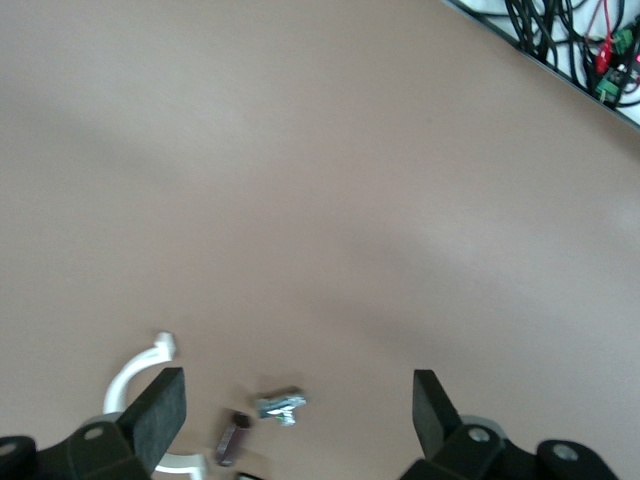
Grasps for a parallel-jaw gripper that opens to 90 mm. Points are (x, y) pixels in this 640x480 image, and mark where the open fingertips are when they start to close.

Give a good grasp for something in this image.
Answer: [[120, 358], [143, 376]]

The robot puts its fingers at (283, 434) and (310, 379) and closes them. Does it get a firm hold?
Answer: Yes

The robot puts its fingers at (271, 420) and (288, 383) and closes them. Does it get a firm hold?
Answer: Yes

